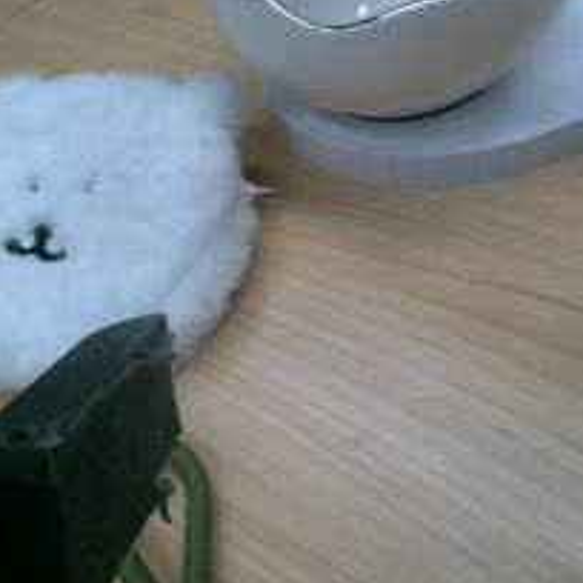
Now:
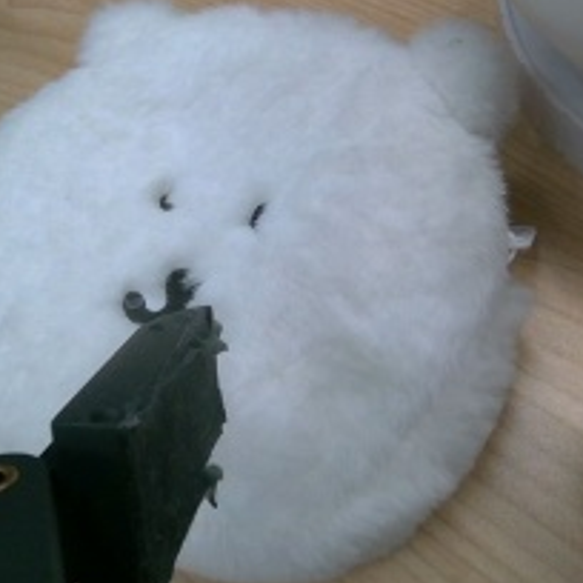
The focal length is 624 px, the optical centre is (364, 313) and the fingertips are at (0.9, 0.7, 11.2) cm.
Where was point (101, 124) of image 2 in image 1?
out of view
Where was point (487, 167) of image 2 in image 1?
[225, 142]
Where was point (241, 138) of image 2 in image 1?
[82, 143]
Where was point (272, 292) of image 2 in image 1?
[100, 225]
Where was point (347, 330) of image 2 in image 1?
[139, 232]
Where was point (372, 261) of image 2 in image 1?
[154, 193]
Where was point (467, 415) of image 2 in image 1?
[215, 276]
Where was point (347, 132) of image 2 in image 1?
[143, 130]
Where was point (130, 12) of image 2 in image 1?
[12, 81]
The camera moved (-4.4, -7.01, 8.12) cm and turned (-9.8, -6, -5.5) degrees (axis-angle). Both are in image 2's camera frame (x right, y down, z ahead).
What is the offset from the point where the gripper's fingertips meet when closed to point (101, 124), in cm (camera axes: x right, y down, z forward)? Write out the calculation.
Same point in image 1: out of view, so can't triangulate
Estimated depth ≈ 15.2 cm
Right of the camera = (x - centre x) * depth / focal length = (101 - 364) * 15.2 / 624 = -6.4 cm
Down from the camera = (y - centre y) * depth / focal length = (124 - 313) * 15.2 / 624 = -4.6 cm
Offset = (right, down, depth) - fingertips = (-6.4, -4.6, 15.2) - (0.9, 0.7, 11.2) = (-7.3, -5.3, 4.0) cm
Is that point where the fingertips would close? no
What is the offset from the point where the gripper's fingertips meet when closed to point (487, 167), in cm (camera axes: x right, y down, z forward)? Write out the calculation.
Same point in image 1: (225, 142)
Lens distortion: small
Without the rotation = (225, 142) rotated by (9.8, 6, 5.5) degrees = (308, 14)
Shift in x = 308 - 487 = -179 px
Pixels from centre = 308 - 364 = -56 px
Depth = (focal length * move right - pixels from centre * move ahead) / shift = (624 * (-4.4) - (-56) * 8.12) / (-179) = (-2745.6 - (-454.72)) / (-179) = -2290.88 / (-179) = 12.8 cm
Right of the camera = (x - centre x) * depth / focal length = (487 - 364) * 12.8 / 624 = 2.5 cm
Down from the camera = (y - centre y) * depth / focal length = (167 - 313) * 12.8 / 624 = -3.0 cm
Offset = (right, down, depth) - fingertips = (2.5, -3.0, 12.8) - (0.9, 0.7, 11.2) = (1.6, -3.7, 1.6) cm
Is that point where the fingertips would close? no
